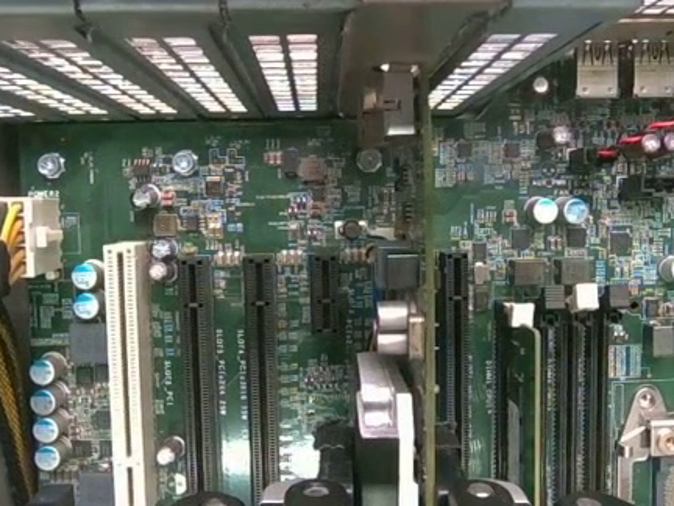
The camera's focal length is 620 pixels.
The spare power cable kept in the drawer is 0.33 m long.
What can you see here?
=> Green circuit board, capacitors, black slots, vented metal case
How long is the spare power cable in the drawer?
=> The spare power cable is 0.33 m long.
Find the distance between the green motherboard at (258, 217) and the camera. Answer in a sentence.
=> That's 0.198 m.
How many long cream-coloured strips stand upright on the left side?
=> Just one
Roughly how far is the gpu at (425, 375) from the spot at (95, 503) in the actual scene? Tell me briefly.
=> Around 0.128 m.
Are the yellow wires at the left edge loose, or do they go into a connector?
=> They go into a white connector.
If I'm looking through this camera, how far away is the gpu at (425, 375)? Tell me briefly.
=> Maybe 0.133 m.
